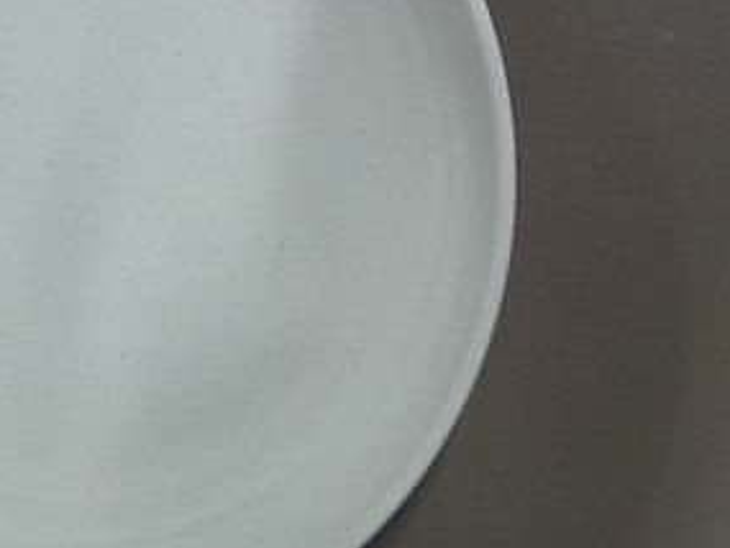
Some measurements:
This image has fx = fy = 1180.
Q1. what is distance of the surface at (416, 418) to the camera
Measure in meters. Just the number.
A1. 0.251

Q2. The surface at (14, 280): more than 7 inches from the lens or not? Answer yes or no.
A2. Yes.

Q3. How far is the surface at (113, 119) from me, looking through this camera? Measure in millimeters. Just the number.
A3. 263

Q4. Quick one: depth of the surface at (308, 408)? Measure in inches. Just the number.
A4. 10.2

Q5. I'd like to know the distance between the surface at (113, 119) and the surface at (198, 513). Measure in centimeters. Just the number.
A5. 8.7

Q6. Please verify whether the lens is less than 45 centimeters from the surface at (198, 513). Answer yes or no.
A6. Yes.

